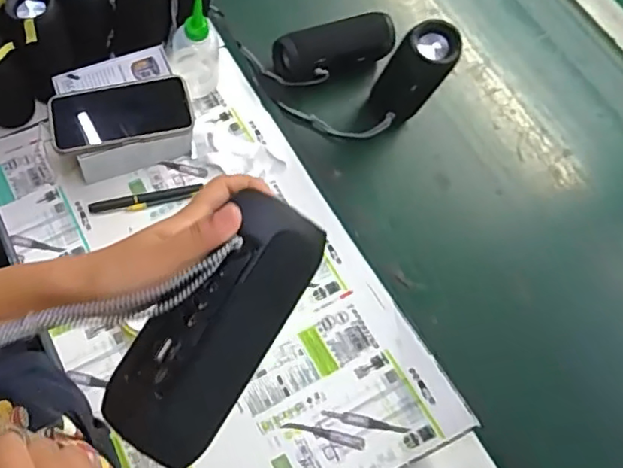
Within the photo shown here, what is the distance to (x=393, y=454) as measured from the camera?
2.153 ft

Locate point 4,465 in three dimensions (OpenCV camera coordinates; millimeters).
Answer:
(-134, 102, 234)

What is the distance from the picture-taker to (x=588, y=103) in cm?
91.7

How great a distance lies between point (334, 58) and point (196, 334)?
1.855ft

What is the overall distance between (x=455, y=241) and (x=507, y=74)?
278 mm

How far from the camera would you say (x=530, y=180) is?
2.765 feet

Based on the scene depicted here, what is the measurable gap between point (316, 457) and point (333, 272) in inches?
8.06

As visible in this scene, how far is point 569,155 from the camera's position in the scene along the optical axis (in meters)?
0.872

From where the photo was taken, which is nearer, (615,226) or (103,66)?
(103,66)

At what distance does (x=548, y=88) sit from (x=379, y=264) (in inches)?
15.29

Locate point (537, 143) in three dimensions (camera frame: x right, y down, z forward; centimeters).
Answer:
(29.4, -12.6, 86.9)

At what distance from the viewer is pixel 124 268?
304mm

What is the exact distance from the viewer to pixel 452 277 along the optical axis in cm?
77.0

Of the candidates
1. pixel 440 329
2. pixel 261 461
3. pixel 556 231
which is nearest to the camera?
pixel 261 461

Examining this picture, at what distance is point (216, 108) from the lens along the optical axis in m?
0.749

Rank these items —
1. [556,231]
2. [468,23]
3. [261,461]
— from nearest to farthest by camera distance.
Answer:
[261,461] → [556,231] → [468,23]

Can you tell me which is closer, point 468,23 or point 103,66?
point 103,66

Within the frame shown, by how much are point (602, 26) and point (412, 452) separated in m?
0.703

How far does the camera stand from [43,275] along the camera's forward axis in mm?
320

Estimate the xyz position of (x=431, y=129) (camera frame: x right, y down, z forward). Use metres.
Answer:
(0.154, -0.143, 0.833)

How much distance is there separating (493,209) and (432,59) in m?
0.233

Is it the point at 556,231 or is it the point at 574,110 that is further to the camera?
the point at 574,110

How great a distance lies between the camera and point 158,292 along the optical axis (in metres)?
0.295
